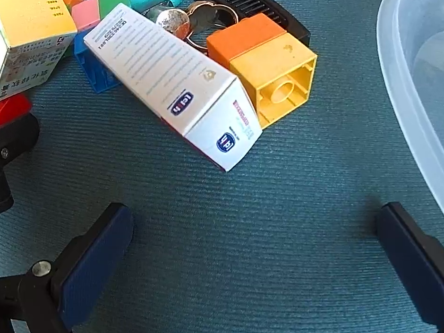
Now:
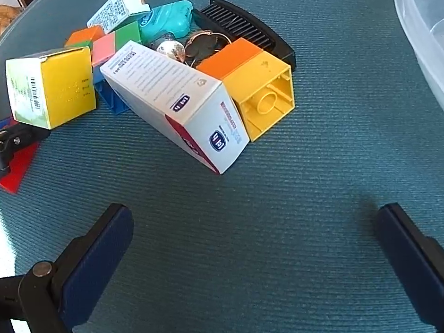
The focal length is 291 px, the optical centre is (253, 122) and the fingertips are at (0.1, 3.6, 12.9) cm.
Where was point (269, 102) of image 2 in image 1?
[284, 91]
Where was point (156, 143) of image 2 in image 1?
[150, 128]
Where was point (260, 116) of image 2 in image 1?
[272, 105]
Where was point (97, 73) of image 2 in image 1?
[79, 43]
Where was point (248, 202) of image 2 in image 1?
[255, 201]
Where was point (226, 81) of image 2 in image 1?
[239, 64]
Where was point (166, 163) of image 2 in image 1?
[164, 153]
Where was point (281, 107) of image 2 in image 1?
[294, 99]
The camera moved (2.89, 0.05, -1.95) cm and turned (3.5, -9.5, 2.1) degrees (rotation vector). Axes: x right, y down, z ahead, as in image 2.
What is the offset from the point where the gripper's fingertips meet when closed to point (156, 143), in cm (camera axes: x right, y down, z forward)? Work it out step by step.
In image 1: (150, 128)
Lens distortion: small
Corrected for the turn = (150, 128) rotated by (-3.5, 9.5, -2.1) degrees = (202, 148)
Shift in x = 202 - 156 = 46 px
Pixels from centre = 202 - 253 = -51 px
Depth = (focal length * move right - pixels from centre * move ahead) / shift = (291 * 2.89 - (-51) * (-1.95)) / 46 = (840.99 - 99.45) / 46 = 741.54 / 46 = 16.1 cm
Right of the camera ~ -5.6 cm
Down from the camera ~ 1.2 cm
Offset = (right, down, depth) - fingertips = (-5.6, 1.2, 16.1) - (0.1, 3.6, 12.9) = (-5.7, -2.4, 3.2) cm
If I closed now, would that point be between the fingertips? no
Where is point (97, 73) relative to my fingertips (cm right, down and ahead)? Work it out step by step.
In image 1: (79, 43)
Lens distortion: too large to triangulate
Depth ~ 16.1 cm
Right of the camera ~ -9.7 cm
Down from the camera ~ -3.1 cm
Offset = (right, down, depth) - fingertips = (-9.7, -3.1, 16.1) - (0.1, 3.6, 12.9) = (-9.8, -6.7, 3.2) cm
If I closed now, would that point be between the fingertips? no
